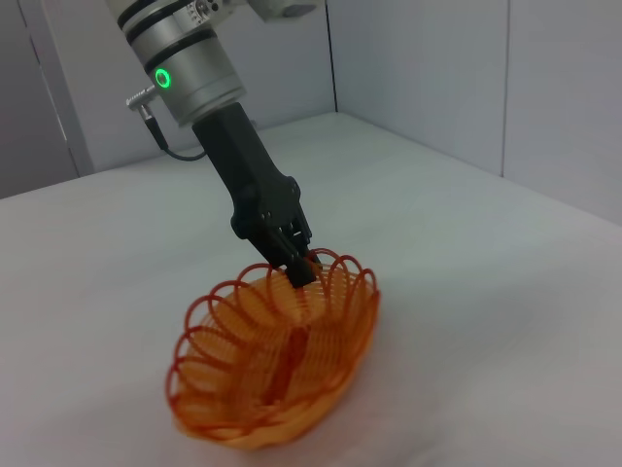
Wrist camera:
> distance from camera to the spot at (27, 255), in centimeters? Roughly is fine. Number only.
64
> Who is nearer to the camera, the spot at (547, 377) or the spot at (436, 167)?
spot at (547, 377)
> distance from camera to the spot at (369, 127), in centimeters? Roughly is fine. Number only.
89
